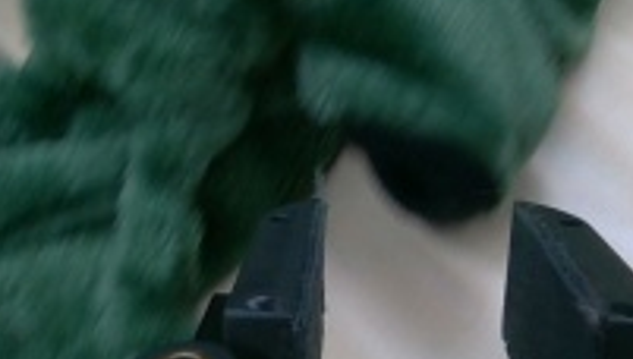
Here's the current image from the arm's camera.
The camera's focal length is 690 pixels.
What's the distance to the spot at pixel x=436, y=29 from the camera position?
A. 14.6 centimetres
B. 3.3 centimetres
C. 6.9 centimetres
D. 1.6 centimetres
A
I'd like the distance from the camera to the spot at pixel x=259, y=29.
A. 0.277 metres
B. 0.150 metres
B
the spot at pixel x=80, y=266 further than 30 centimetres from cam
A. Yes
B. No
B
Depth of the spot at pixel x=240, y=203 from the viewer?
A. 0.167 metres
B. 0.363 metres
A
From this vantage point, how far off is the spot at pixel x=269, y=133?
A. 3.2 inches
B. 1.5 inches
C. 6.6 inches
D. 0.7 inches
C
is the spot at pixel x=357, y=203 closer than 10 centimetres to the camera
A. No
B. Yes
A
